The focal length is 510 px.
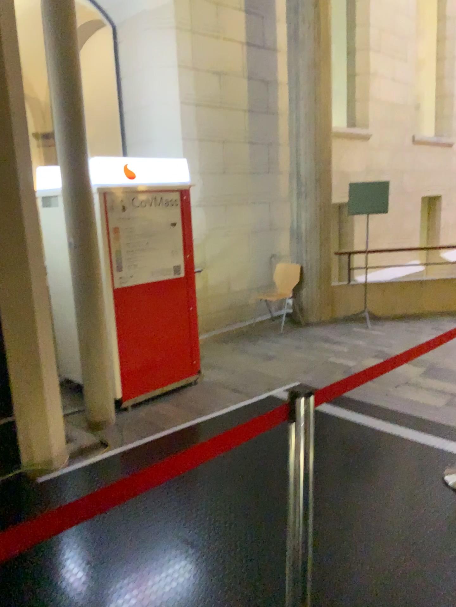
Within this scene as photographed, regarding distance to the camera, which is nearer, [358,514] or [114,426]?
[358,514]

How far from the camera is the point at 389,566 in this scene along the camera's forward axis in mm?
2148

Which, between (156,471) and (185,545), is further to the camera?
(185,545)

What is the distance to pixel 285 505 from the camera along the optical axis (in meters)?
2.58

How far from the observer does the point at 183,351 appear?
4.62 m

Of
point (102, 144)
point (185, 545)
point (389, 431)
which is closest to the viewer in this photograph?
point (185, 545)

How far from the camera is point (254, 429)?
3.90ft

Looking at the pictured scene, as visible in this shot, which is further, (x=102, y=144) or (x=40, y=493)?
(x=102, y=144)

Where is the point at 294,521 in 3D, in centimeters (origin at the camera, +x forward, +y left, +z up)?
(140, -19, -62)

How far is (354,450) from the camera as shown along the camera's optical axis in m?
3.28

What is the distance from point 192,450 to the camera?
3.37ft

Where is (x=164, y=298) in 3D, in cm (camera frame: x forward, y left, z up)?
(442, 55, -2)

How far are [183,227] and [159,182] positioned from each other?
0.46 meters

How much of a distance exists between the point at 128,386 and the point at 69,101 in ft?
7.35

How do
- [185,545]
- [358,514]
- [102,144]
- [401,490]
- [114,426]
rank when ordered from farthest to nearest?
[102,144], [114,426], [401,490], [358,514], [185,545]

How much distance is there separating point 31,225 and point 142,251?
4.37ft

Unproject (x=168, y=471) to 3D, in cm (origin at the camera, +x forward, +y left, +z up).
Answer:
(97, 11, -34)

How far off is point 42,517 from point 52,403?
243cm

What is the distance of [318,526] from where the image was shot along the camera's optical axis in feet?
7.96

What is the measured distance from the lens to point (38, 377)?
3.06 metres

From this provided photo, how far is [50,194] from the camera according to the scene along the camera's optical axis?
4586mm

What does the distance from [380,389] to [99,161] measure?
3.08m

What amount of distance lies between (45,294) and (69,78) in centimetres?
152
